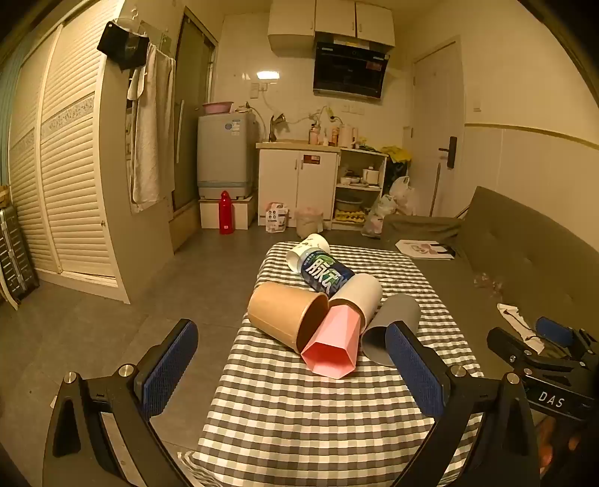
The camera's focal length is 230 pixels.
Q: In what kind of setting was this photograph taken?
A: A home interior with a kitchen area
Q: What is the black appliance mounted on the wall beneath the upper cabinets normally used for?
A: Extracting cooking fumes
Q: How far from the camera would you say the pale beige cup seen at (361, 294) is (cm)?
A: 33.1
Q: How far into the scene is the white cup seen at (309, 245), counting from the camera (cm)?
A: 49.2
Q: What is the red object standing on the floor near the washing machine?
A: It is a red bottle.
